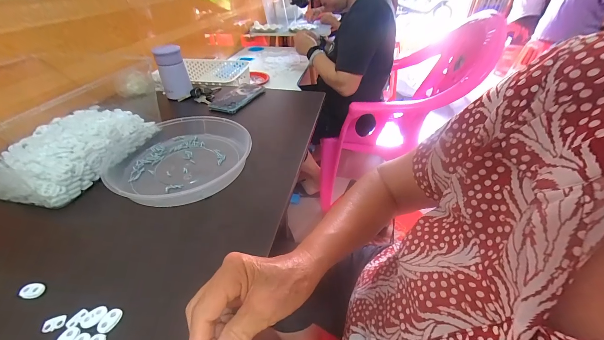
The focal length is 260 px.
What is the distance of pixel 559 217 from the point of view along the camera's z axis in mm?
134

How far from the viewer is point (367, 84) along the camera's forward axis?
1.008 metres

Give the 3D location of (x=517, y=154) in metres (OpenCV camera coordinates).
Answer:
(0.154, -0.011, 0.183)

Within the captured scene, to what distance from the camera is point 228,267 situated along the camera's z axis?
208 millimetres

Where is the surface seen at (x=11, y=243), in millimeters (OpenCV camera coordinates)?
(-403, 102, 355)

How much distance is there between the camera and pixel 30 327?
26.0cm

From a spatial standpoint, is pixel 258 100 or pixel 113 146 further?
pixel 258 100

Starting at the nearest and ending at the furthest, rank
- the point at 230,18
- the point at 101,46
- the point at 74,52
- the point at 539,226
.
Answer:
1. the point at 539,226
2. the point at 74,52
3. the point at 101,46
4. the point at 230,18

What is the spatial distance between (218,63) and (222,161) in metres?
0.655

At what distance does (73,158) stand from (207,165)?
0.198 meters

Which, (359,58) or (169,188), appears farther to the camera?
(359,58)

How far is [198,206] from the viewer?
0.394m

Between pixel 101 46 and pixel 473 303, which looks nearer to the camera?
pixel 473 303

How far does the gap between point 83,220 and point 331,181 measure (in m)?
1.063

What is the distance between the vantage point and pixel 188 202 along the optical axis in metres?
0.390

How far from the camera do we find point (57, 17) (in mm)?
599

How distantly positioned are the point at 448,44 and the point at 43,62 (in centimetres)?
136.7

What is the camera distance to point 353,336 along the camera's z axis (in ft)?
1.028

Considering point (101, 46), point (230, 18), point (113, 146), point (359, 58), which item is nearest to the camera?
point (113, 146)

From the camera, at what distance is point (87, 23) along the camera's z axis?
0.665 metres

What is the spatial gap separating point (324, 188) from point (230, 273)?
1.192m

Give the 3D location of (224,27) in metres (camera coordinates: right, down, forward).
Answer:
(-0.523, -0.958, 1.720)

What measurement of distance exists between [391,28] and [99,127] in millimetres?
921
